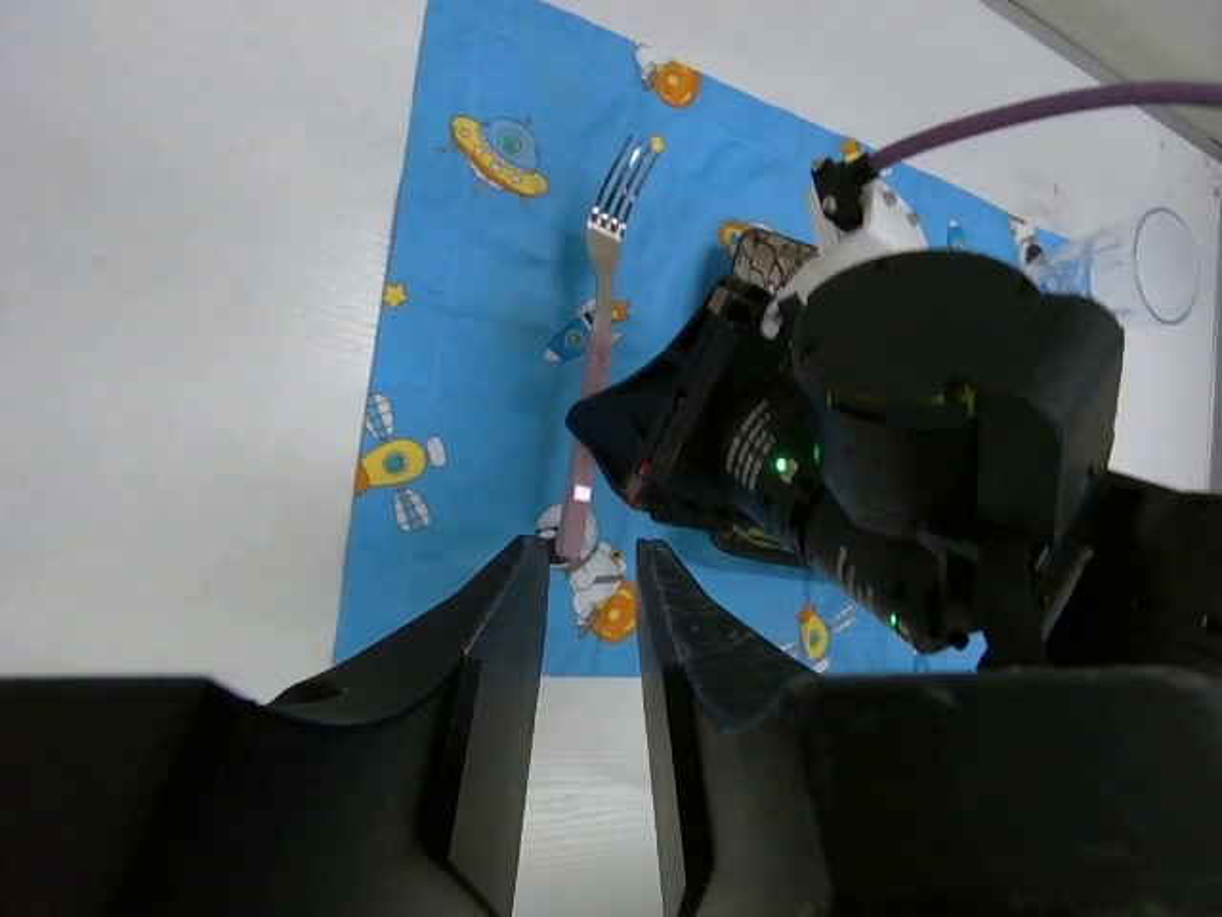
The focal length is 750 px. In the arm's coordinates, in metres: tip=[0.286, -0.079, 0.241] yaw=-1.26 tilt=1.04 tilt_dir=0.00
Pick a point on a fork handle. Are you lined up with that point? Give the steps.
Fork handle: at (575, 505)
Going straight down, the gripper lands at: (380, 534)
Gap right in the image ≈ 0.101 m
Gap up in the image ≈ 0.014 m
Image right, in the arm's axes = (cos(yaw), sin(yaw)) = (cos(-1.26), sin(-1.26)) = (0.306, -0.952)
Image up, in the arm's axes = (-sin(yaw), cos(yaw)) = (0.952, 0.306)
Move = gap right × image right + gap up × image up = 0.101 × (0.306, -0.952) + 0.014 × (0.952, 0.306) = (0.044, -0.092) m
Goal = tip + move = (0.286, -0.079) + (0.044, -0.092) = (0.330, -0.171) m
Length of the move = √(0.044² + (-0.092)²) = 0.102 m
Lined up (within 0.02 m)? 0.102 ≥ 0.02, so no
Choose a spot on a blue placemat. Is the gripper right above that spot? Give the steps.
Blue placemat: at (527, 104)
Going straight down, the gripper lands at: (380, 534)
Gap right in the image ≈ 0.071 m
Gap up in the image ≈ 0.227 m
Image right, in the arm's axes = (cos(yaw), sin(yaw)) = (cos(-1.26), sin(-1.26)) = (0.306, -0.952)
Image up, in the arm's axes = (-sin(yaw), cos(yaw)) = (0.952, 0.306)
Move = gap right × image right + gap up × image up = 0.071 × (0.306, -0.952) + 0.227 × (0.952, 0.306) = (0.238, 0.002) m
Goal = tip + move = (0.286, -0.079) + (0.238, 0.002) = (0.524, -0.077) m
Length of the move = √(0.238² + 0.002²) = 0.238 m
Lined up (within 0.02 m)? 0.238 ≥ 0.02, so no
